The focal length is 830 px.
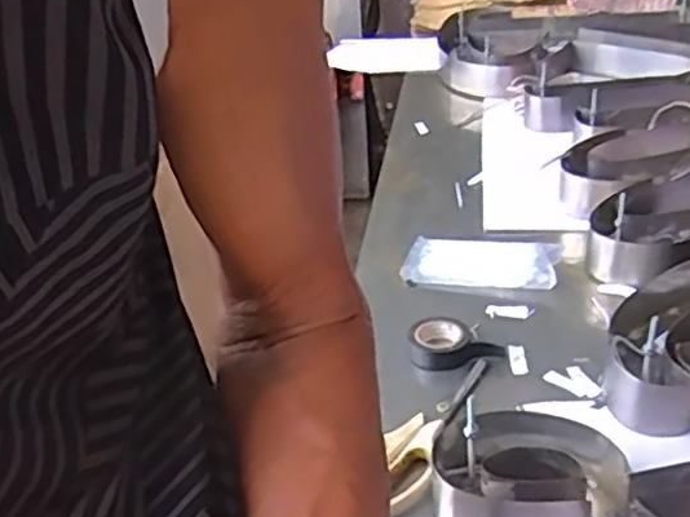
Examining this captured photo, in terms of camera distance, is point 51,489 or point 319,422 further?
point 319,422

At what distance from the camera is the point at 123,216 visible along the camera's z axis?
0.779 feet

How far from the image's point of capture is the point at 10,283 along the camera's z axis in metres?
0.21

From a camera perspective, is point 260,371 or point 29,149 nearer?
point 29,149

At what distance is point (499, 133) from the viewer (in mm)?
1288

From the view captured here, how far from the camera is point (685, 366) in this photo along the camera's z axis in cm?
63.2

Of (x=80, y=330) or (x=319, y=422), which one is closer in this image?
(x=80, y=330)

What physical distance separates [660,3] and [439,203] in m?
0.87

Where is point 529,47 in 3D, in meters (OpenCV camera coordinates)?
(0.328, -0.375, 1.455)

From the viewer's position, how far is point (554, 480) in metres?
0.55

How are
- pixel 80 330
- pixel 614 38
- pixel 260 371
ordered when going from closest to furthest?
pixel 80 330
pixel 260 371
pixel 614 38

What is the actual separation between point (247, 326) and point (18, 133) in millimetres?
185

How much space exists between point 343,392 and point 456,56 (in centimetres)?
117.8

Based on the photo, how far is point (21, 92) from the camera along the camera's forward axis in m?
0.20

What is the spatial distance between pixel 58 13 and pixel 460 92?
124.1cm

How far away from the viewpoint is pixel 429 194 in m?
1.09

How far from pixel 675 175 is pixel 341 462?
2.638 feet

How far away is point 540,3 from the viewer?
1.74 meters

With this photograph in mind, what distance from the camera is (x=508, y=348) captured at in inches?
29.72

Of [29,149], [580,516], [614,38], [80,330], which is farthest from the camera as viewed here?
[614,38]

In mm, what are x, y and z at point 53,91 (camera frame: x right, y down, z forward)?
(-70, -41, 205)

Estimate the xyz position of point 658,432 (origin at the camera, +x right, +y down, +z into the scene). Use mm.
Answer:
(246, 136, 638)

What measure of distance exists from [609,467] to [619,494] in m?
0.02
